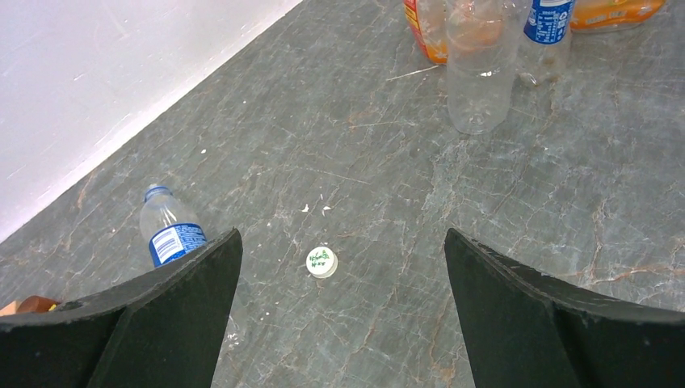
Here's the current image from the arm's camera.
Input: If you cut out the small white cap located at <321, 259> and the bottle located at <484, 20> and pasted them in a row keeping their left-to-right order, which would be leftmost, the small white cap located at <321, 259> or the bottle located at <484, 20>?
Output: the small white cap
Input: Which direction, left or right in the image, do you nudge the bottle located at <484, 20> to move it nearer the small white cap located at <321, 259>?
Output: left
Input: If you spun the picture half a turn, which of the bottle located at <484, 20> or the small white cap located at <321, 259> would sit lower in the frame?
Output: the bottle
